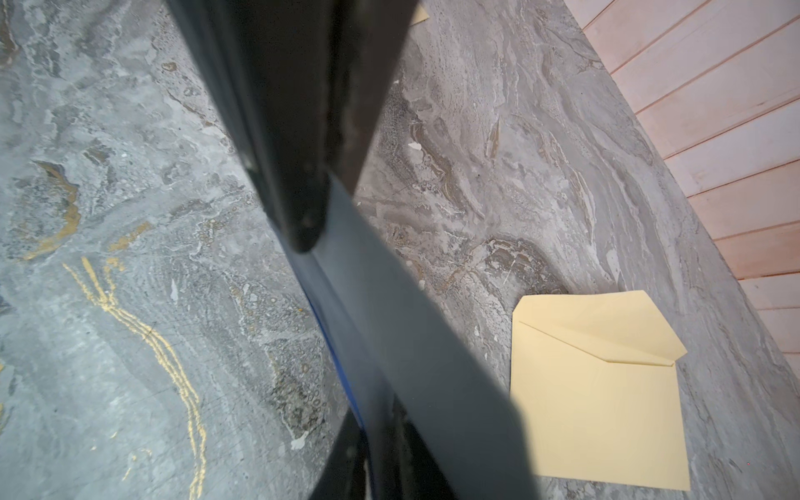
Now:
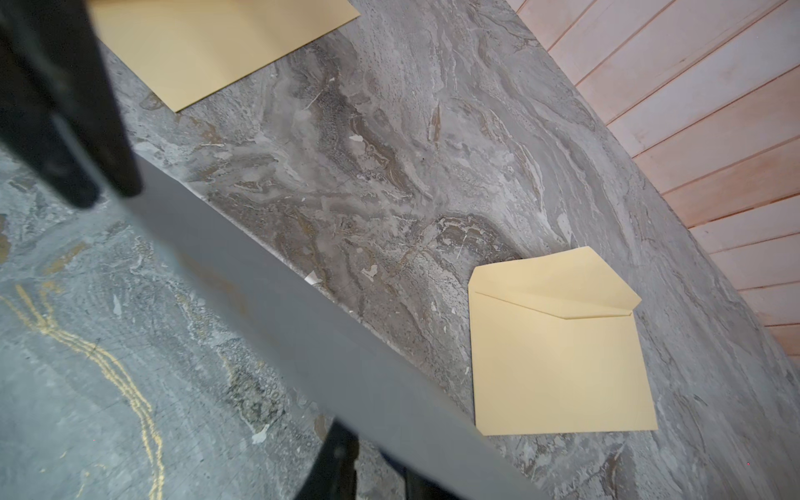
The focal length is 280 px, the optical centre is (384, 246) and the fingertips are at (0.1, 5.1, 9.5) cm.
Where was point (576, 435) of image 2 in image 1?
[607, 485]
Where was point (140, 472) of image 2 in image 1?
[183, 463]
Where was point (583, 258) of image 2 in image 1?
[635, 302]
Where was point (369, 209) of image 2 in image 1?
[421, 221]
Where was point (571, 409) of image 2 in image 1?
[605, 458]
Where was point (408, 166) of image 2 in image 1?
[463, 181]
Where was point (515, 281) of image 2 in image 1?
[561, 315]
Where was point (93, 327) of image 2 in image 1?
[150, 309]
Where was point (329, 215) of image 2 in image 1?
[382, 223]
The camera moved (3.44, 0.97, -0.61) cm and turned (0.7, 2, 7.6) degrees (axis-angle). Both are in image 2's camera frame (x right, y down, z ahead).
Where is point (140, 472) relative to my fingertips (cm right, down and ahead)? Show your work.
In image 1: (183, 463)
Lens distortion: small
Without the rotation = (183, 463) rotated by (-0.7, -2, -7.6) degrees = (198, 500)
Parallax in x = 198 - 140 = 58 px
Pixels from centre = 198 - 384 = -186 px
Depth = (focal length * move right - pixels from centre * move ahead) / parallax = (280 * 3.44 - (-186) * (-0.61)) / 58 = (963.2 - 113.46) / 58 = 849.74 / 58 = 14.7 cm
Right of the camera ≈ -12.8 cm
Down from the camera ≈ 11.1 cm
Offset = (right, down, depth) - fingertips = (-12.8, 11.1, 14.7) - (0.1, 5.1, 9.5) = (-12.9, 6.0, 5.2) cm
Would closing now pinch that exact spot? no
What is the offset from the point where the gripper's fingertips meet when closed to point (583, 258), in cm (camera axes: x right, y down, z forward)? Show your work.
In image 1: (635, 302)
Lens distortion: small
Without the rotation = (635, 302) rotated by (-0.7, -2, -7.6) degrees = (624, 272)
Parallax in x = 624 - 583 = 41 px
Pixels from centre = 624 - 384 = 240 px
Depth = (focal length * move right - pixels from centre * move ahead) / parallax = (280 * 3.44 - 240 * (-0.61)) / 41 = (963.2 - (-146.4)) / 41 = 1109.6 / 41 = 27.1 cm
Right of the camera ≈ 19.4 cm
Down from the camera ≈ 1.1 cm
Offset = (right, down, depth) - fingertips = (19.4, 1.1, 27.1) - (0.1, 5.1, 9.5) = (19.3, -4.0, 17.6) cm
Would closing now pinch that exact spot? no
